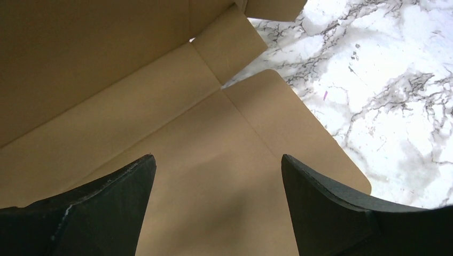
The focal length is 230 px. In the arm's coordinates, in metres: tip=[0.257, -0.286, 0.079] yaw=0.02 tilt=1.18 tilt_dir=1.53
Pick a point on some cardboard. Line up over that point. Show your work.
Cardboard: at (217, 134)
Spot straight below the gripper: (209, 172)
Offset right in the picture: about 0.007 m
Offset up in the picture: about 0.036 m
Picture right, in the arm's axes = (cos(yaw), sin(yaw)) = (cos(0.02), sin(0.02)) = (1.000, 0.020)
Picture up, in the arm's axes = (-sin(yaw), cos(yaw)) = (-0.020, 1.000)
Move = offset right * picture right + offset up * picture up = 0.007 * (1.000, 0.020) + 0.036 * (-0.020, 1.000) = (0.006, 0.036) m
New position = tip + move = (0.257, -0.286) + (0.006, 0.036) = (0.263, -0.250) m
Distance to move = sqrt(0.006^2 + 0.036^2) = 0.036 m
Already lined up (within 0.02 m)? 0.036 >= 0.02, so no
